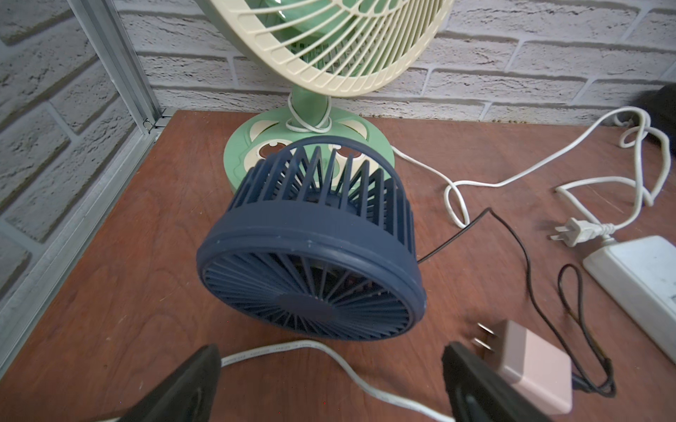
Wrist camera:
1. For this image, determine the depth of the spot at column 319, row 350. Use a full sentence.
From the lens, the spot at column 319, row 350 is about 179 millimeters away.
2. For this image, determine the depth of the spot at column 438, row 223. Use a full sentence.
From the lens, the spot at column 438, row 223 is about 266 millimeters away.
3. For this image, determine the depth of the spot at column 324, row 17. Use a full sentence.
From the lens, the spot at column 324, row 17 is about 144 millimeters away.
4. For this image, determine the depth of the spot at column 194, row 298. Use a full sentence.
From the lens, the spot at column 194, row 298 is about 198 millimeters away.
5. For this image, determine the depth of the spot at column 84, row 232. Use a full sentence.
From the lens, the spot at column 84, row 232 is about 271 millimeters away.
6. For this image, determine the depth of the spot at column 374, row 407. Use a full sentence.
From the lens, the spot at column 374, row 407 is about 162 millimeters away.
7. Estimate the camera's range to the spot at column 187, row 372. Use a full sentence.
The camera sees the spot at column 187, row 372 at a depth of 78 millimeters.
